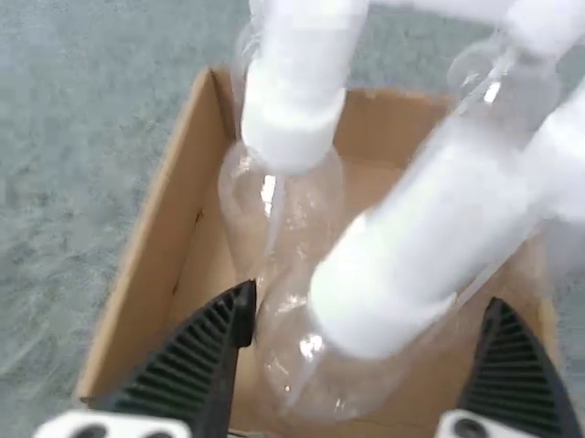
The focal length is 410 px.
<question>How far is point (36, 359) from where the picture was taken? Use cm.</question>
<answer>18.2 centimeters</answer>
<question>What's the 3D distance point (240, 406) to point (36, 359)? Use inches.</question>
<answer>3.7 inches</answer>
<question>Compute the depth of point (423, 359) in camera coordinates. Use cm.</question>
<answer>19.6 centimeters</answer>
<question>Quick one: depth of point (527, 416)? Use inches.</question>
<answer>3.1 inches</answer>
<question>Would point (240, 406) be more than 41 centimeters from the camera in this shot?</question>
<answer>no</answer>
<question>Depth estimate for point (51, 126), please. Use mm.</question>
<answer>249 millimeters</answer>
